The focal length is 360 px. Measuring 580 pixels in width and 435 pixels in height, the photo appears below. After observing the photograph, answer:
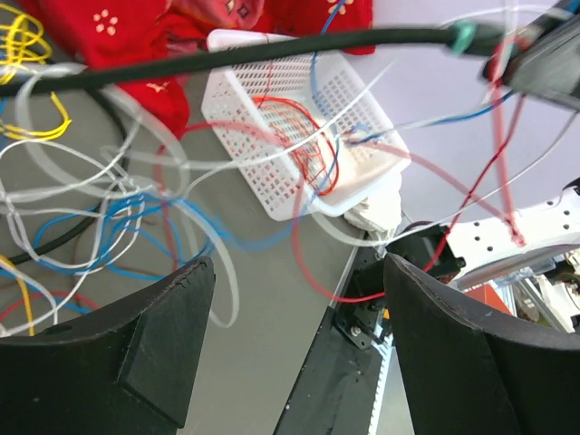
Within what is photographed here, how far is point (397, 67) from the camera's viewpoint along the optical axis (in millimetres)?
661

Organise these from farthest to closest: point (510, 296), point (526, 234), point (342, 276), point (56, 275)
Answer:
point (510, 296)
point (342, 276)
point (526, 234)
point (56, 275)

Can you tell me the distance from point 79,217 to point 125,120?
137 millimetres

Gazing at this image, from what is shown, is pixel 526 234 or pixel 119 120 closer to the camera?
pixel 119 120

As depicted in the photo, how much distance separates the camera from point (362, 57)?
0.677 m

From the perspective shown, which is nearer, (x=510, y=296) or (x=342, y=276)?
(x=342, y=276)

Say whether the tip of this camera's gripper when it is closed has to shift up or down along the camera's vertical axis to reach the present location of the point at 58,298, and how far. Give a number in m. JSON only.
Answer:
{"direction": "down", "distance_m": 0.042}

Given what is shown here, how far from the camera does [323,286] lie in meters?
0.493

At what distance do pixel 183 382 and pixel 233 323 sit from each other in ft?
0.862

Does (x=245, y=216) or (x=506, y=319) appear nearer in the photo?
(x=506, y=319)

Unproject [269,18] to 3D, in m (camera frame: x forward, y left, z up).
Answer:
(0.624, 0.044, 0.354)

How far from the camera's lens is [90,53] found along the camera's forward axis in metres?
0.349

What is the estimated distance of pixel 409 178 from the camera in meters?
0.745

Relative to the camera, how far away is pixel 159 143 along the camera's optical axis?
1.346ft

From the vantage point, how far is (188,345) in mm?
116

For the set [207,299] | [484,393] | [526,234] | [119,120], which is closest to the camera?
[484,393]

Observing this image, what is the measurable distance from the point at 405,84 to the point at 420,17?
0.369ft

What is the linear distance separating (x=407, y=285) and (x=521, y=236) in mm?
411

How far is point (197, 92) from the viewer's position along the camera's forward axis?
49.8 centimetres

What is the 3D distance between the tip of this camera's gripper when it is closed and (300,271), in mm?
331

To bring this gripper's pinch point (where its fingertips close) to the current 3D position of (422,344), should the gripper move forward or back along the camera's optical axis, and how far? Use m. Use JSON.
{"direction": "back", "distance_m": 0.048}

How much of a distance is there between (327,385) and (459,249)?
0.231 metres

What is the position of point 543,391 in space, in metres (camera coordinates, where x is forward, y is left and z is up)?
(0.054, -0.039, -0.027)

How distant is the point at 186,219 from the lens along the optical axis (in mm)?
387

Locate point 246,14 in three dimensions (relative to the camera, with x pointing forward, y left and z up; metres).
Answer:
(0.587, 0.081, 0.341)

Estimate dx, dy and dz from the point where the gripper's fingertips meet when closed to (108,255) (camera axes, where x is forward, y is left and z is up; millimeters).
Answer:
(161, 165, -13)

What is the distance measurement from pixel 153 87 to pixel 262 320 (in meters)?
0.295
